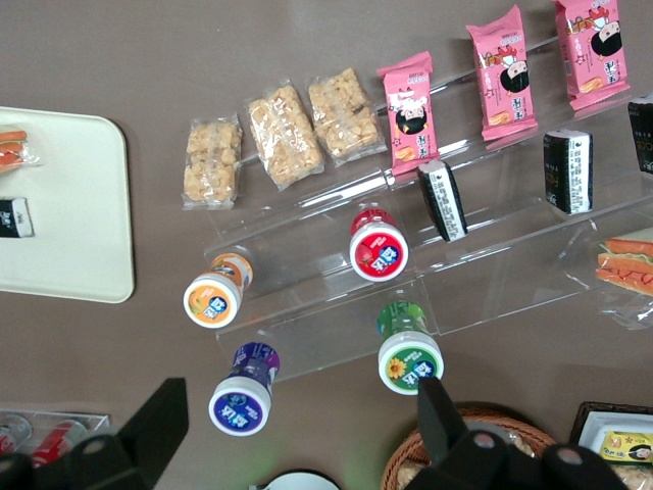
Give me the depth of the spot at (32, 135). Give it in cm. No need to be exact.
52

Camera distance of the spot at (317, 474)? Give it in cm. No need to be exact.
67

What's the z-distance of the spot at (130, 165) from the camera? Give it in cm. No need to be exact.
53

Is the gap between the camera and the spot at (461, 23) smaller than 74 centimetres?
Yes.

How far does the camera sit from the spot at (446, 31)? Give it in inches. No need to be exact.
18

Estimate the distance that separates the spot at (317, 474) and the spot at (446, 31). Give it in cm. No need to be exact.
69

